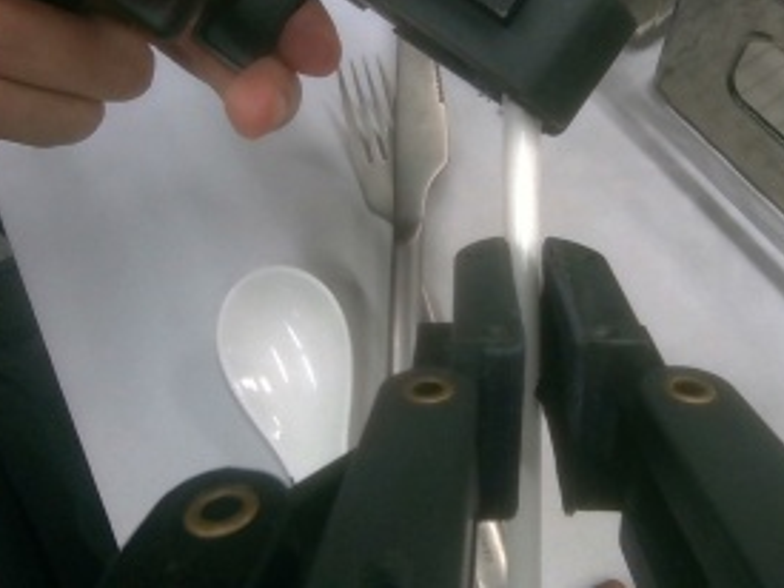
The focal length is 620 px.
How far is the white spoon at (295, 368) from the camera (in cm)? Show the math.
True size ≈ 3.9 cm
Edges: (233, 389), (349, 350)
Size in pixels = √((349 - 233)² + (389 - 350)²) = 122 px
Depth = focal length × true size / size in pixels = 620 × 3.9 / 122 = 19.8 cm
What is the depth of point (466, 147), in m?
0.252
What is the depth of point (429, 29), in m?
0.109
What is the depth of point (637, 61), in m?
0.266
